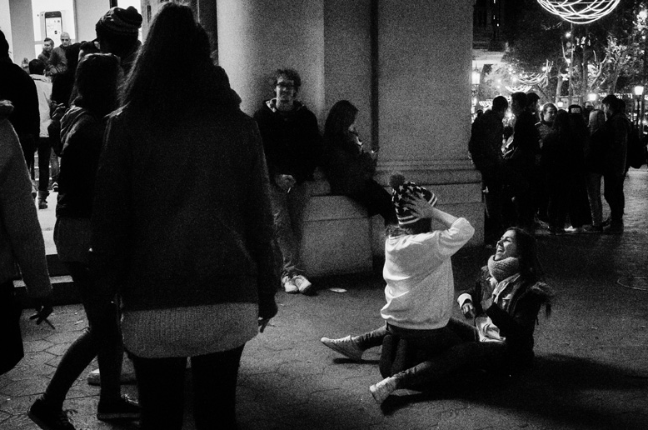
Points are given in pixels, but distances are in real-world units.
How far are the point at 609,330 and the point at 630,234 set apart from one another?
582cm

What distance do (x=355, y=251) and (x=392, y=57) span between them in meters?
2.24

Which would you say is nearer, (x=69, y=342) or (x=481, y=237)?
(x=69, y=342)

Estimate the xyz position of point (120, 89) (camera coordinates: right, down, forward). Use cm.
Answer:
(-74, -45, 273)

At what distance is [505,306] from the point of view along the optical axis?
4.83m

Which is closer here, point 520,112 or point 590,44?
point 520,112

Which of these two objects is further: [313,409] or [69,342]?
[69,342]

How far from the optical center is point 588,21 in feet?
44.5

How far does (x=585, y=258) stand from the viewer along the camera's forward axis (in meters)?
9.05

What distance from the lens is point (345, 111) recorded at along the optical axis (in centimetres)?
761

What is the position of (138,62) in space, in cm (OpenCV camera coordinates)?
(-63, -52, 257)

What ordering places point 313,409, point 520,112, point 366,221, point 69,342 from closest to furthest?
point 313,409, point 69,342, point 366,221, point 520,112

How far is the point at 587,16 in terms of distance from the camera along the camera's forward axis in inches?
508

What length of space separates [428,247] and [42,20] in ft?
39.5

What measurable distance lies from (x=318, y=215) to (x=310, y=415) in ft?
12.5

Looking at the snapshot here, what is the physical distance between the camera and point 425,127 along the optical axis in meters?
8.67

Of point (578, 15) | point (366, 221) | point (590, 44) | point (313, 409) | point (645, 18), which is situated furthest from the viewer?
point (590, 44)

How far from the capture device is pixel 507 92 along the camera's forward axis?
50.1 m

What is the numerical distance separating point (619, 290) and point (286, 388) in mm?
4170

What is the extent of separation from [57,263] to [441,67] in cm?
473

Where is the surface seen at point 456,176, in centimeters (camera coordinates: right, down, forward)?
(160, -47, 883)

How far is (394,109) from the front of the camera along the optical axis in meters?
8.48

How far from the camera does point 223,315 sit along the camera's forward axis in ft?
8.34
